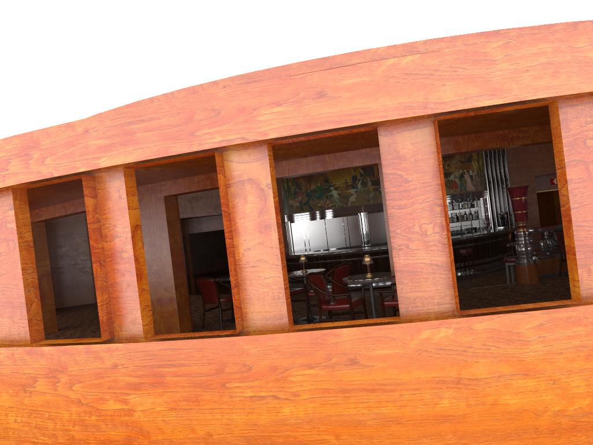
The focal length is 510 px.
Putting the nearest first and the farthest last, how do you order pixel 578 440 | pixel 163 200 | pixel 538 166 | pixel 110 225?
pixel 578 440 → pixel 110 225 → pixel 163 200 → pixel 538 166

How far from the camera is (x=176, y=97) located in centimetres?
718

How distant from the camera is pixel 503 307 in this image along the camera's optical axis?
3.76 metres

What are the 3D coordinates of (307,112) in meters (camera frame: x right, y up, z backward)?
(0.08, 0.87, -3.79)

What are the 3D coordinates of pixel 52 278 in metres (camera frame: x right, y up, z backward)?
(-6.61, -1.32, -13.90)

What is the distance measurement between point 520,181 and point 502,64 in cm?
1305

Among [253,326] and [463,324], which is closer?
[463,324]

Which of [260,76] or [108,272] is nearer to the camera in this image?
[108,272]

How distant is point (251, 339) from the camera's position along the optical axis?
3.93 meters

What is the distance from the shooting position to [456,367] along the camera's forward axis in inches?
144

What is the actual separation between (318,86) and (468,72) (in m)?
1.06

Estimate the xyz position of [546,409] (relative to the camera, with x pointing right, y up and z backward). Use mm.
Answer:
(1751, -1260, -3590)

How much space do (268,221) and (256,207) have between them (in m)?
0.15

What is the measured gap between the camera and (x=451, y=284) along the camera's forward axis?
3.86 metres

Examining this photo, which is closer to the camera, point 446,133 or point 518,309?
point 518,309

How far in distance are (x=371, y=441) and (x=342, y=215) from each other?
12.4 metres

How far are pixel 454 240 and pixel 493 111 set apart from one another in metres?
9.36

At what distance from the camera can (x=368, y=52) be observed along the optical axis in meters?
6.42

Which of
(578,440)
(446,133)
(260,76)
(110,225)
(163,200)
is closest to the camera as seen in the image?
(578,440)

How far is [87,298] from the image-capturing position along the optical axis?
1408 centimetres

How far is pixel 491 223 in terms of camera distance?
1568 centimetres

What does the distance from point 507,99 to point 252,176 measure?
197 centimetres

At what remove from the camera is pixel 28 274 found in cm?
477
